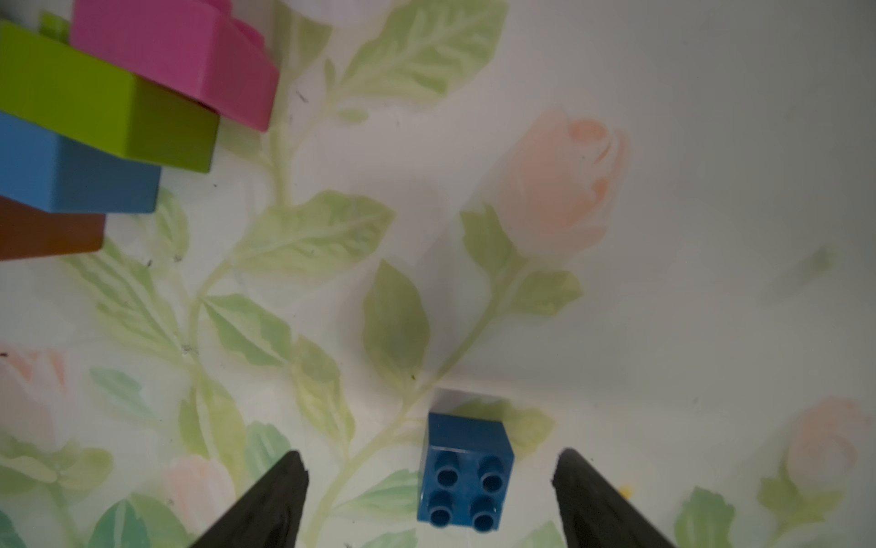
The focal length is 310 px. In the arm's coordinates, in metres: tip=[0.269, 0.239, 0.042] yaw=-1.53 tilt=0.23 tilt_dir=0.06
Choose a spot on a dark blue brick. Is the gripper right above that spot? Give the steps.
Dark blue brick: pixel (465, 469)
Going straight down, the gripper lands at: (432, 396)
Gap right in the image ≈ 0.012 m
Gap up in the image ≈ -0.017 m
Image right, in the arm's axes = (cos(yaw), sin(yaw)) = (cos(-1.53), sin(-1.53)) = (0.041, -0.999)
Image up, in the arm's axes = (-sin(yaw), cos(yaw)) = (0.999, 0.041)
Move = gap right × image right + gap up × image up = 0.012 × (0.041, -0.999) + (-0.017) × (0.999, 0.041) = (-0.016, -0.013) m
Goal = tip + move = (0.269, 0.239) + (-0.016, -0.013) = (0.253, 0.226) m
Length of the move = √((-0.016)² + (-0.013)²) = 0.021 m
Lined up (within 0.02 m)? 0.021 ≥ 0.02, so no
